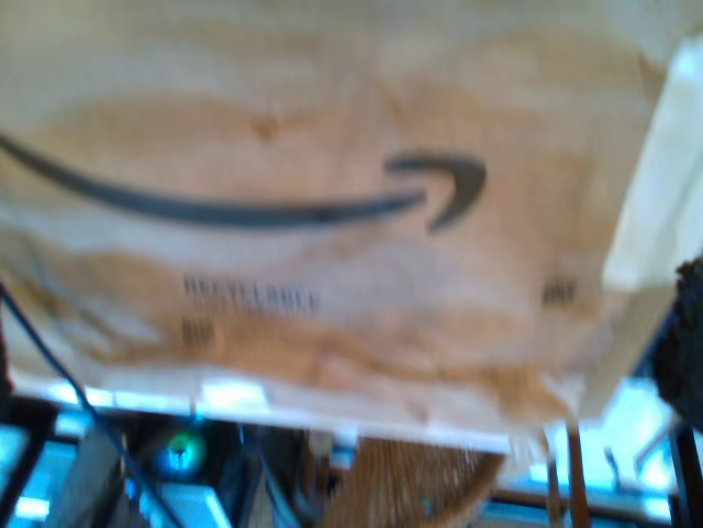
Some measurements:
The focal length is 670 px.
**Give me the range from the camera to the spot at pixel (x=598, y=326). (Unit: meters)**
0.429 m

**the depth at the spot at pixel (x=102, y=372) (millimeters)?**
550 mm

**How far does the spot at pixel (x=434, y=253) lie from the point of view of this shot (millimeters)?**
405 mm

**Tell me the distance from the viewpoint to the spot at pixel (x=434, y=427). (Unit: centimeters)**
52.4 cm

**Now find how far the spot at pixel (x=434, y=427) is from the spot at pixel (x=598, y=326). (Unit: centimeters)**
15.8 cm

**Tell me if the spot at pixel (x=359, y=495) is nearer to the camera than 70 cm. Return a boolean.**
false

